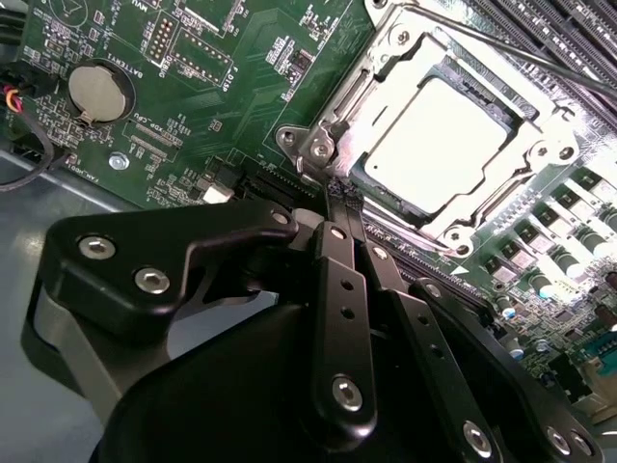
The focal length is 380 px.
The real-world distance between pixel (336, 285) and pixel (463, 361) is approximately 4 centimeters.
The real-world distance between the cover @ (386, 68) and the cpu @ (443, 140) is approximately 3 centimeters.
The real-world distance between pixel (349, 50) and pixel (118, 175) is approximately 10 centimeters.
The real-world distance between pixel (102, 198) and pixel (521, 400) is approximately 16 centimeters.
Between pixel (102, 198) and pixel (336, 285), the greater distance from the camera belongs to pixel (102, 198).
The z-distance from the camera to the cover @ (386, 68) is 13 centimeters.
